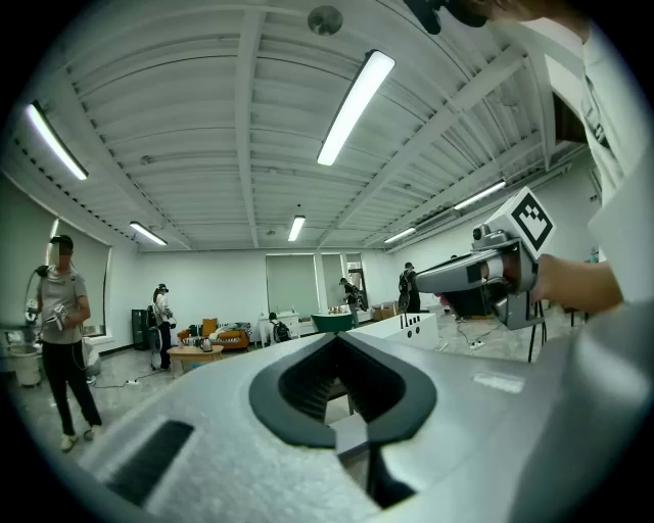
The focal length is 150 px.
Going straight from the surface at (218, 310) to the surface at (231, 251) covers 1.7 meters.
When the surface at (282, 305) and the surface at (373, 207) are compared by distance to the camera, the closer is the surface at (373, 207).
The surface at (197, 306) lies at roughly 3.4 meters from the camera.
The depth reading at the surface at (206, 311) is 3.5 meters.
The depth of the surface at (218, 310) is 3.6 meters.
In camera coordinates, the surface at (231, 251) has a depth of 4.2 meters.
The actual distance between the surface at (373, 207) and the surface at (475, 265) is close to 3.6 meters.
